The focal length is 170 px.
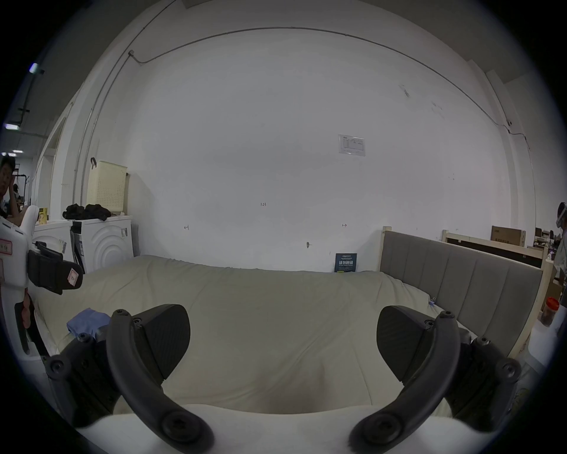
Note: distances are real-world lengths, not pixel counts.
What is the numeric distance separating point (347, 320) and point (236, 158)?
1.238 meters

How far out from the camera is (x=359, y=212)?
1192 mm

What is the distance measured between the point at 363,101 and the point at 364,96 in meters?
0.071

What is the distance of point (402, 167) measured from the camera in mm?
1145

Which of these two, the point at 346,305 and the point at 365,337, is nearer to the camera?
the point at 365,337

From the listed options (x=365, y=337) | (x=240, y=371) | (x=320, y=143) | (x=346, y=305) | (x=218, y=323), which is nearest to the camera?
(x=240, y=371)

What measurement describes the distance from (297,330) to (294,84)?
1.689 m

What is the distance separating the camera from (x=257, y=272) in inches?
43.13

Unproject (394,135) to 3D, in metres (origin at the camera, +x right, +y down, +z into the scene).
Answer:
(0.977, -0.803, 1.119)

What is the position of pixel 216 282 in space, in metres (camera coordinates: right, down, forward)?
(-0.371, 0.307, 0.853)

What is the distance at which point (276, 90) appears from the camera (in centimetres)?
111.3

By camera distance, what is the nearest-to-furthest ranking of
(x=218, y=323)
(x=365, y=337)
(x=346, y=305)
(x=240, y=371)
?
(x=240, y=371) → (x=365, y=337) → (x=218, y=323) → (x=346, y=305)

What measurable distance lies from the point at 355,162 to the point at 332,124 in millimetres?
353

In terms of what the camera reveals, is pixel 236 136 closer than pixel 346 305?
No

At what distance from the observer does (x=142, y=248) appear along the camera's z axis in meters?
1.250

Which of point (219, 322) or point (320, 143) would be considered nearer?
point (219, 322)

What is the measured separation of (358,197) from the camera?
1182 mm

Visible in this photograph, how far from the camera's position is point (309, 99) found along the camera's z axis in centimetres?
111.5

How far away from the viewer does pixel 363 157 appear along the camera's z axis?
3.785ft

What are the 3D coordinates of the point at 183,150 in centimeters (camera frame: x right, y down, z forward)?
(-85.3, -65.2, 117.4)

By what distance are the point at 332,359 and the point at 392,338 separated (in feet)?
1.488

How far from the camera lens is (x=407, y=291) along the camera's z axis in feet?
2.199

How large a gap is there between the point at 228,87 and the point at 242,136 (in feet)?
1.923
